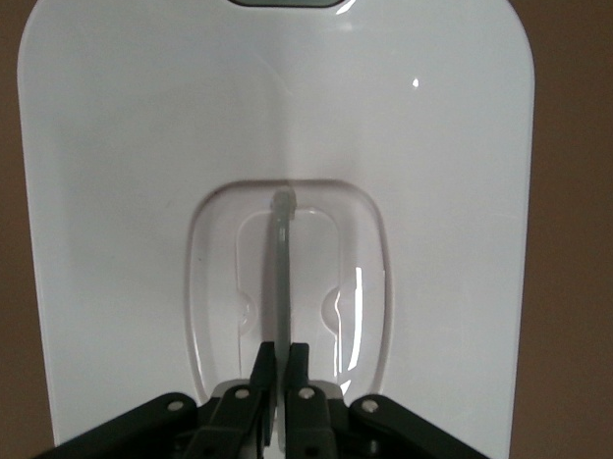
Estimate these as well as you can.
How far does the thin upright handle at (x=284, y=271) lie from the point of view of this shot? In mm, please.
around 204 mm
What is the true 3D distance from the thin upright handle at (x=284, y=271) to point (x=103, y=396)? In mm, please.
around 133 mm
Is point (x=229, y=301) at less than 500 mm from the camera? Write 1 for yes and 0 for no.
1
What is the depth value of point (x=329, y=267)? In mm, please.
around 220 mm
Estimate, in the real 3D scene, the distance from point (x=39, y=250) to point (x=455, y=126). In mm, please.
around 240 mm
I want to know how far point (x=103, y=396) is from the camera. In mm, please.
around 221 mm
